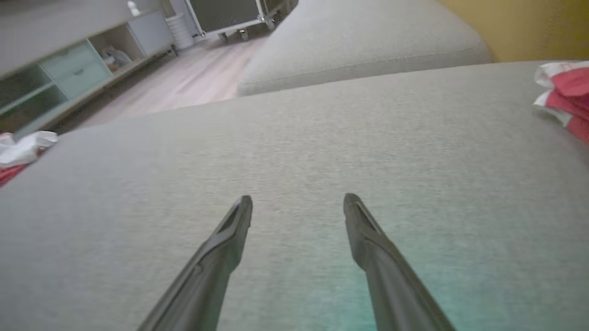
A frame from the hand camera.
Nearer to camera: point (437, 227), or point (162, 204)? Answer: point (437, 227)
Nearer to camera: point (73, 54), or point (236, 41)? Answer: point (73, 54)
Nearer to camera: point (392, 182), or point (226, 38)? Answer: point (392, 182)
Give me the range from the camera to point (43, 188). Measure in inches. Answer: 11.4
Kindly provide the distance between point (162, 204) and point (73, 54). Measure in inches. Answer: 93.5
